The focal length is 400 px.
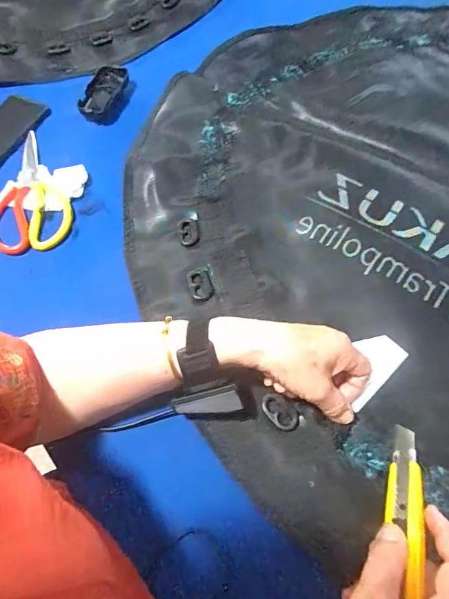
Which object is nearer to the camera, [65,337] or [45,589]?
[45,589]

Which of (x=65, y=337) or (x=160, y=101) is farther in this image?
(x=160, y=101)

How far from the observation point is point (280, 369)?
0.363 meters

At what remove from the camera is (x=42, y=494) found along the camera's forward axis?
25.7 cm

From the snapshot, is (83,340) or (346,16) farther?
(346,16)

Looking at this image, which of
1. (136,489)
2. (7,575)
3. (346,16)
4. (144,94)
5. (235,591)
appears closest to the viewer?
(7,575)

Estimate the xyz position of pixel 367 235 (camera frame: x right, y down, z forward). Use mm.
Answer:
(168, -76, 490)

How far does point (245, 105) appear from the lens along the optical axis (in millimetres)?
590

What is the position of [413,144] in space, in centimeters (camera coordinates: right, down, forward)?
(27.0, -22.5, 59.6)

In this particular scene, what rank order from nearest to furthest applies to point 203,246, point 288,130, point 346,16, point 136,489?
point 136,489, point 203,246, point 288,130, point 346,16

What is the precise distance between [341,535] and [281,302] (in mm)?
230

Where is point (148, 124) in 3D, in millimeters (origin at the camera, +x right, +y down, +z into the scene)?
(-116, -263, 591)

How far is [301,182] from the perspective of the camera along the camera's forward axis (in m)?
0.531

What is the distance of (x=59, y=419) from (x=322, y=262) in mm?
333

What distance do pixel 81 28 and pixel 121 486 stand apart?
0.768 metres

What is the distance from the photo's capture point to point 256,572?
361 mm

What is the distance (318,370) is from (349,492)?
119 mm

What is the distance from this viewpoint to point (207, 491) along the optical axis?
0.397m

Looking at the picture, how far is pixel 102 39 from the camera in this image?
0.702m

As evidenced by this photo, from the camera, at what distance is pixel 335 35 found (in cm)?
69.8

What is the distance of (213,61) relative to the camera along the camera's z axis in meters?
0.656

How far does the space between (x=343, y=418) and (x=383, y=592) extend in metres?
0.138

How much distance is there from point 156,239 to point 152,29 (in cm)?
47.9
